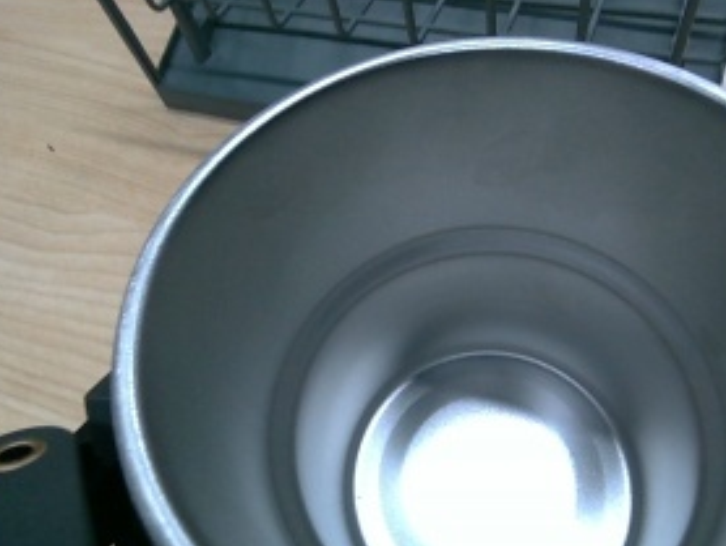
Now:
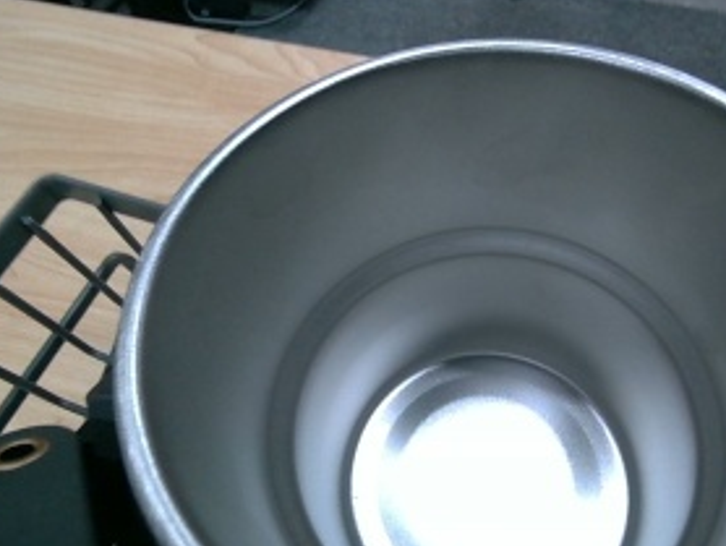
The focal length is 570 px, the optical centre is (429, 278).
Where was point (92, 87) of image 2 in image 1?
out of view
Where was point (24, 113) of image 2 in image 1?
out of view
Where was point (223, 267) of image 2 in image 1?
on the gripper
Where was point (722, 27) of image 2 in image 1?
out of view
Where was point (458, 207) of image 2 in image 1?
moved
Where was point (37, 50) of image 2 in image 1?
out of view
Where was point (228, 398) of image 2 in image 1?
on the gripper
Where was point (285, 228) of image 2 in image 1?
on the gripper
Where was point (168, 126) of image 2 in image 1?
out of view
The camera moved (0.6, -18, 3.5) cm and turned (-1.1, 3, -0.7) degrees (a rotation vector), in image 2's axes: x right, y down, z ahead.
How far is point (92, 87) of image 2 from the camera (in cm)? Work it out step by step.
Match in image 1: out of view, so can't triangulate
Depth by eye ≈ 34.6 cm
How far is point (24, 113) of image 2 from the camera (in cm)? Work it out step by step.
Match in image 1: out of view, so can't triangulate
Depth by eye ≈ 33.7 cm
